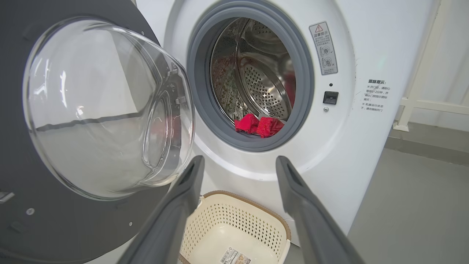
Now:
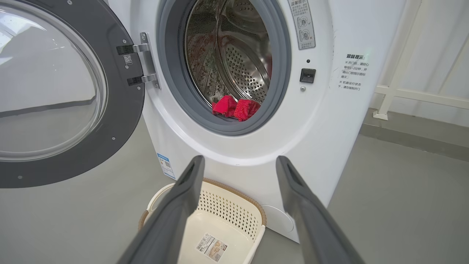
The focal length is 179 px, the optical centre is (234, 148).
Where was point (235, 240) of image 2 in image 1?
[258, 255]
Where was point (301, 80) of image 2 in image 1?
[324, 102]
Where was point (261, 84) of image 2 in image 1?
[279, 100]
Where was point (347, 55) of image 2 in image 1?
[369, 81]
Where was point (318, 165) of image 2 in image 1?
[343, 181]
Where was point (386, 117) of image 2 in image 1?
[407, 128]
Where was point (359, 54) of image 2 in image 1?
[380, 79]
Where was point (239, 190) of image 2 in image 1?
[262, 204]
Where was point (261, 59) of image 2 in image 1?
[279, 77]
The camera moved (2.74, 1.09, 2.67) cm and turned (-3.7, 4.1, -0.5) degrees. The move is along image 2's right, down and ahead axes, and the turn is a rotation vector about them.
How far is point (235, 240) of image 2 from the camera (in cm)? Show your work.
In image 1: (258, 255)
Lens distortion: small
Without the rotation = (258, 255) rotated by (3.7, -4.1, 0.5) degrees = (244, 239)
Parallax in x = 244 − 235 = 9 px, too small to triangulate
Estimated depth ≈ 54.2 cm
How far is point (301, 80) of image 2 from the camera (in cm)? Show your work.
In image 1: (324, 102)
Lens distortion: small
Without the rotation = (324, 102) rotated by (3.7, -4.1, 0.5) degrees = (310, 92)
Parallax in y = 92 − 80 = 12 px
Pixels from centre = 92 − 148 = -56 px
Depth = (focal length × move down − pixels from centre × move ahead) ÷ parallax = (179 × 1.09 − (-56) × 2.67) ÷ 12 = (195.11 − (-149.52)) ÷ 12 = 344.63 ÷ 12 = 28.7 cm
